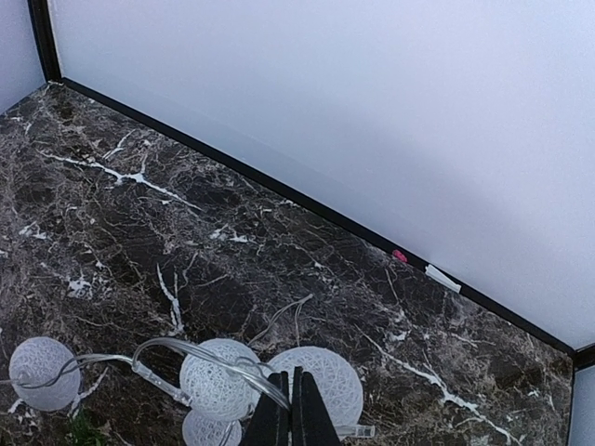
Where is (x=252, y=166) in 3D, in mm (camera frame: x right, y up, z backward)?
(-53, 83, -454)

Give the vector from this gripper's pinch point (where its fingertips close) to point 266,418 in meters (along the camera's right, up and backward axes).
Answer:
(-0.006, 0.006, 0.028)

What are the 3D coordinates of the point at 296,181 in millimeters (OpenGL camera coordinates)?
(10, 58, -438)

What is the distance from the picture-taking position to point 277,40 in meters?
0.30

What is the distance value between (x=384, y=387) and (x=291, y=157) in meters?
0.30

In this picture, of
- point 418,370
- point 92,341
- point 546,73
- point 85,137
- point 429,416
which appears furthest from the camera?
point 85,137

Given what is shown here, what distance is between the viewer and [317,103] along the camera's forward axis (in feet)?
1.12

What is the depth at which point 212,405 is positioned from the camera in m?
0.14

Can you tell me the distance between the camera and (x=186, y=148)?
429mm

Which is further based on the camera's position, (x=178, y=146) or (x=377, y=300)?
(x=178, y=146)

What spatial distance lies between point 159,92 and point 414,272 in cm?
45.0

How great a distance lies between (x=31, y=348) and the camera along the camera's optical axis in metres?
0.23

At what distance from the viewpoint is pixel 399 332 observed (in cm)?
34.2

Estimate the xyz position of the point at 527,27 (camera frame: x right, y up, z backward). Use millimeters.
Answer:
(204, 168, -182)

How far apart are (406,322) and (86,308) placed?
0.36 m

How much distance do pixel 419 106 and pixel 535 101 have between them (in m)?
0.12

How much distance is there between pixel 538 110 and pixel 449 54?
103 mm

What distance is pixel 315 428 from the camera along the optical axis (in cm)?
6.3

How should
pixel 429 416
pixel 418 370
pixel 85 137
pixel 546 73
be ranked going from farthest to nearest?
pixel 85 137
pixel 418 370
pixel 546 73
pixel 429 416

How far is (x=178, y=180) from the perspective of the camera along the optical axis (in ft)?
1.29

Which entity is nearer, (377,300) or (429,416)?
(429,416)

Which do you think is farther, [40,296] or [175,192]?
[175,192]

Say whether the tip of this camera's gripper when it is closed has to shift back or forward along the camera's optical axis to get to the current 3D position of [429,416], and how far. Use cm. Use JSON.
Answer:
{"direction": "back", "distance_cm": 2.4}

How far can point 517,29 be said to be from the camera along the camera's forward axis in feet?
0.62

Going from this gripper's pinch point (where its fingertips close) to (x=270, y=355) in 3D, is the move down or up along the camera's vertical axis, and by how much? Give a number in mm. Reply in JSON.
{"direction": "down", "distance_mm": 79}

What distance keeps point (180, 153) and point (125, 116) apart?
0.433 ft

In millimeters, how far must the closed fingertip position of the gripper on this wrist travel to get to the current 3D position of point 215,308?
236
